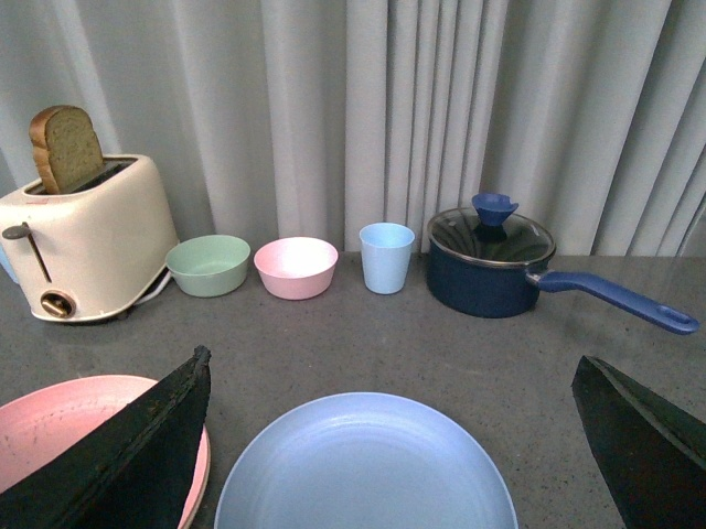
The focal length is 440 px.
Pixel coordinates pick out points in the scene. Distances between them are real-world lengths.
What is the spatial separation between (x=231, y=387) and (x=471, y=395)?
254 millimetres

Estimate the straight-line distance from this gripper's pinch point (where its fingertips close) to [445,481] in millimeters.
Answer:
318

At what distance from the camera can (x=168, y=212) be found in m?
0.659

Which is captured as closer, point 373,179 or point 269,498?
point 269,498

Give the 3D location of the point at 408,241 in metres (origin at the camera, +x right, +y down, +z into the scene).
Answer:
(0.078, -0.039, 0.620)

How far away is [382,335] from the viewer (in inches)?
21.38

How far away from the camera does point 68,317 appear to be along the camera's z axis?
1.719 feet

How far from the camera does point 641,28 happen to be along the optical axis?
538 millimetres

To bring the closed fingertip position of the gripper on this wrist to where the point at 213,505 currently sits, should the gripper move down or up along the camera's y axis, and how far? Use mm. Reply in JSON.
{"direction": "down", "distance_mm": 170}

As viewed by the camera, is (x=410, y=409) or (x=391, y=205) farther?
(x=391, y=205)

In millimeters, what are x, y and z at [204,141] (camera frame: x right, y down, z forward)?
(-212, -183, 623)

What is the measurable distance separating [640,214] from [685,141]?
11.8cm

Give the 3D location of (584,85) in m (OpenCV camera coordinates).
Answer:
(0.321, -0.257, 0.606)

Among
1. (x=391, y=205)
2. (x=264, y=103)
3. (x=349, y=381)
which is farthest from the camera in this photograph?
(x=391, y=205)

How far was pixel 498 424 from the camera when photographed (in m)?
0.428

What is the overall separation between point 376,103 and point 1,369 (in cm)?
55.0

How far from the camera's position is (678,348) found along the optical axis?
0.526 meters

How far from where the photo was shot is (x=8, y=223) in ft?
1.536

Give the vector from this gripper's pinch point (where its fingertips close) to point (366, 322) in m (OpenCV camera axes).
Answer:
(0.009, 0.045, 0.464)

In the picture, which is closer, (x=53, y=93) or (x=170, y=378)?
(x=170, y=378)

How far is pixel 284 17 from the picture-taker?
0.529 metres

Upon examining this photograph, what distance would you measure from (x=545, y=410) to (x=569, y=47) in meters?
0.454

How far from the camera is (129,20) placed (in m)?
0.574

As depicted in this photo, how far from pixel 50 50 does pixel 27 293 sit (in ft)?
1.118

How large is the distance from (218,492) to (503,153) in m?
0.583

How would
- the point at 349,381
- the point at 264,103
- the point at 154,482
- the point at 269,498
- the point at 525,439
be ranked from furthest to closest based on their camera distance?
the point at 264,103, the point at 349,381, the point at 525,439, the point at 269,498, the point at 154,482

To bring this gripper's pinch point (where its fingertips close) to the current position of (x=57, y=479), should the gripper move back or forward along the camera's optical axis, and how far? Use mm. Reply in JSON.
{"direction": "back", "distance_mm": 38}
